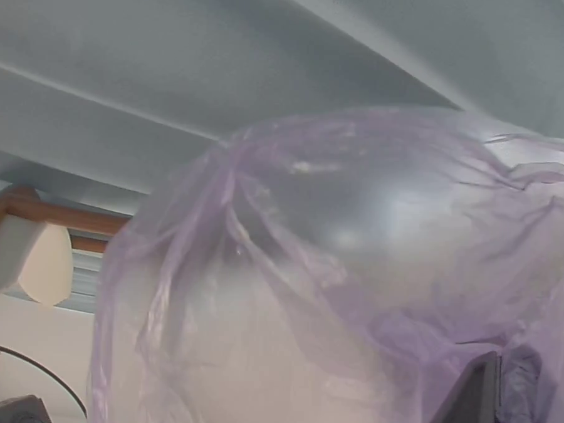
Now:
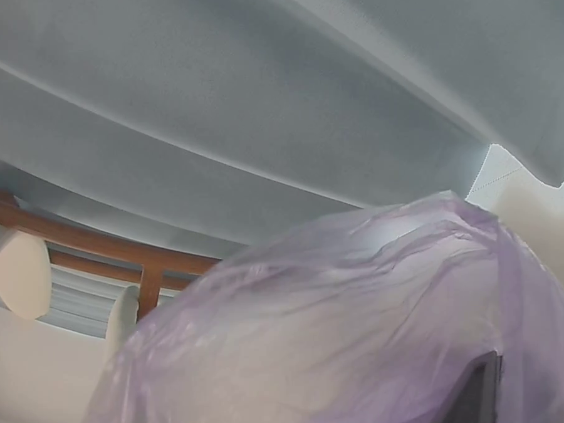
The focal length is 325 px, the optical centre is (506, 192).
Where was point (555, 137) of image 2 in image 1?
[549, 126]
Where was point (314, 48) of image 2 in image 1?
[336, 48]
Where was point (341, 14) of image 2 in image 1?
[376, 37]
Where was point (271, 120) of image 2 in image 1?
[299, 112]
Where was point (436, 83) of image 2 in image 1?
[450, 87]
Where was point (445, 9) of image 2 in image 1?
[459, 25]
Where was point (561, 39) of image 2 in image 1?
[556, 42]
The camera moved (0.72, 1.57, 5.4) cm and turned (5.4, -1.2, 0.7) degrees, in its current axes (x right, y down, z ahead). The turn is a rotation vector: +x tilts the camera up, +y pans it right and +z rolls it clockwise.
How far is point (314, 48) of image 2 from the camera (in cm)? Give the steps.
Match in image 1: (336, 48)
Lens distortion: too large to triangulate
Depth by eye: about 26.6 cm
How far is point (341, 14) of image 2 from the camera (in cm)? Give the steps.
Match in image 1: (376, 37)
Lens distortion: too large to triangulate
Depth by eye: about 16.1 cm
